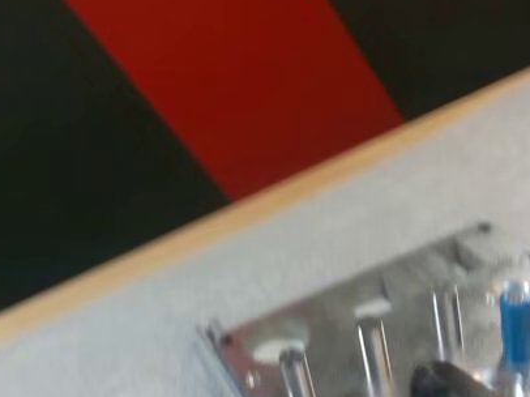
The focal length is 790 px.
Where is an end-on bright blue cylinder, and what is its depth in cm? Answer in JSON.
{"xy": [517, 295], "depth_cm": 49.4}
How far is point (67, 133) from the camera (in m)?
1.11
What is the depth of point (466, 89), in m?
1.30
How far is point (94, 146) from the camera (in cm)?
112.7
